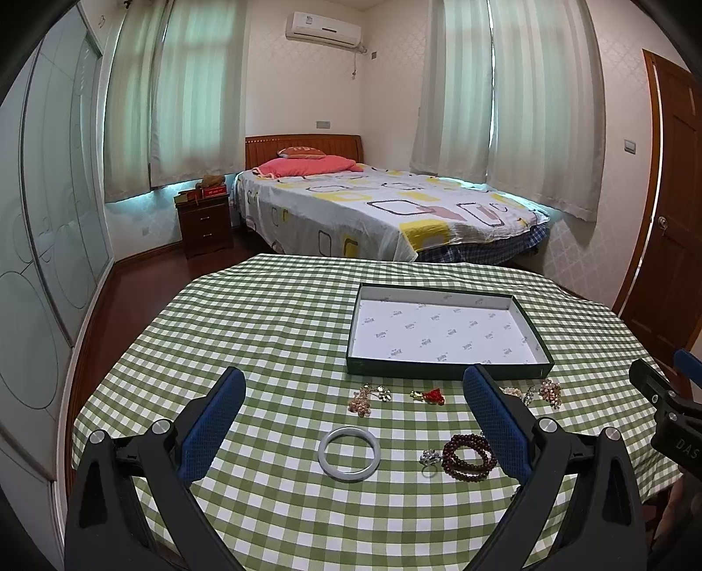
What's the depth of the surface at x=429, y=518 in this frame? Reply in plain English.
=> Its depth is about 191 millimetres.
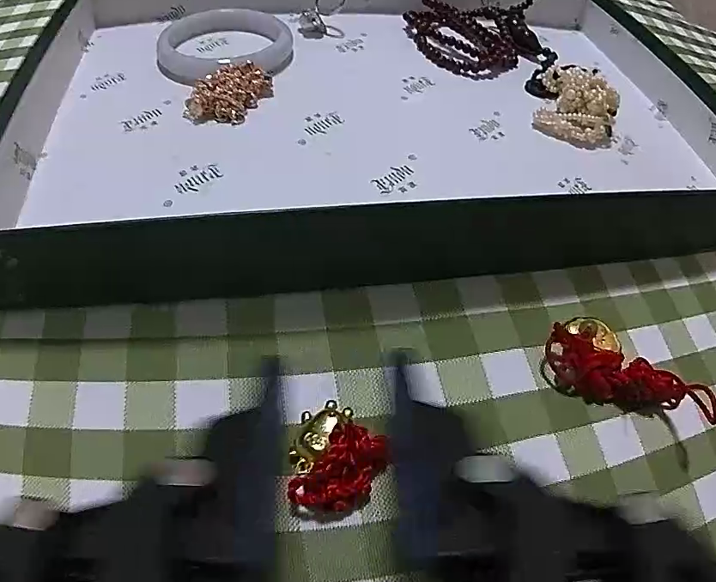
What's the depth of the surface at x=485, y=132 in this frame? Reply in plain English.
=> Its depth is about 220 millimetres.
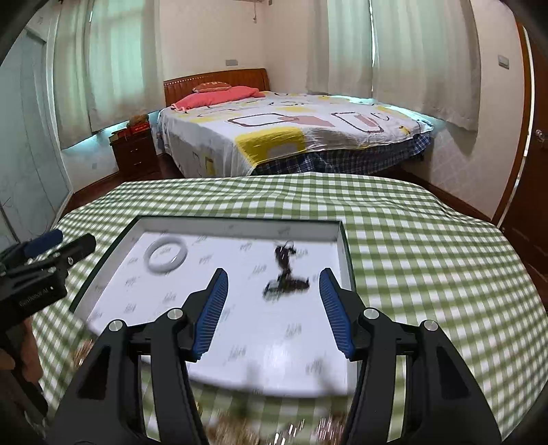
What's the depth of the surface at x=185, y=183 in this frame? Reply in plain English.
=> Its depth is about 506 millimetres.
